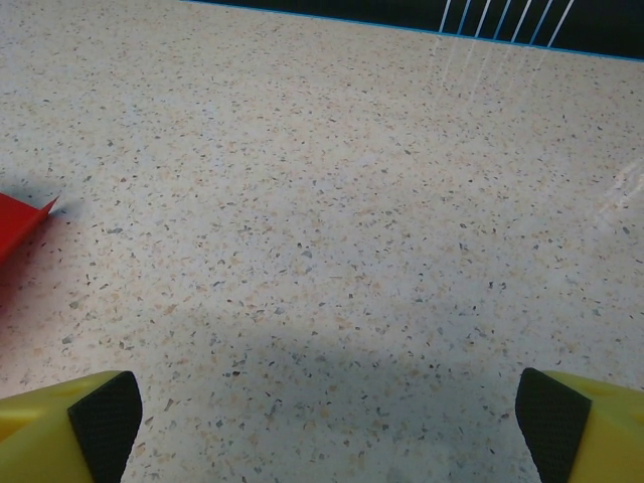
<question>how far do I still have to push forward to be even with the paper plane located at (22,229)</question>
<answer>roughly 0.103 m</answer>
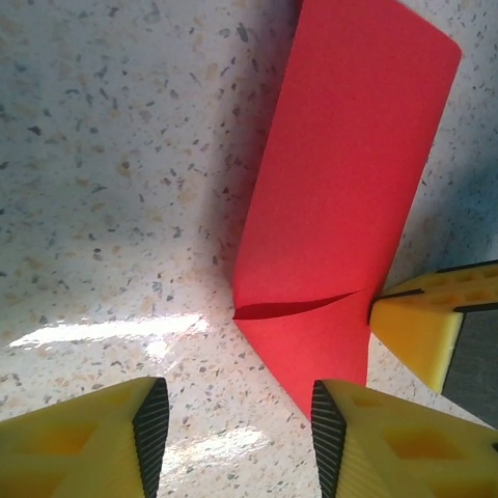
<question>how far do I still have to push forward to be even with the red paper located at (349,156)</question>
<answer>roughly 0.077 m</answer>
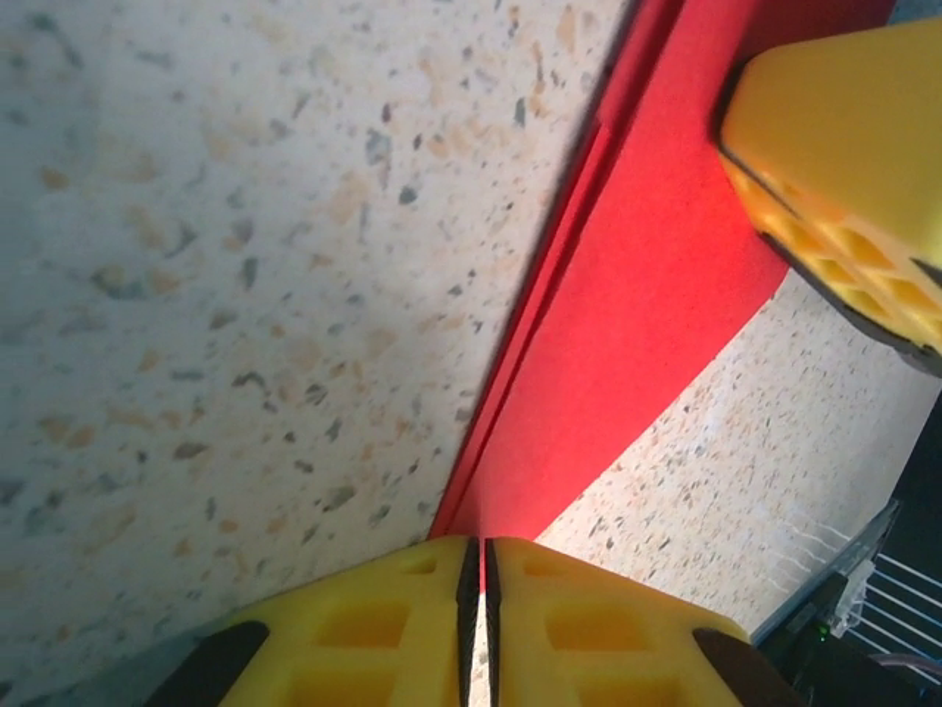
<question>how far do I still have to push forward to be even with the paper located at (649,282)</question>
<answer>roughly 0.030 m</answer>
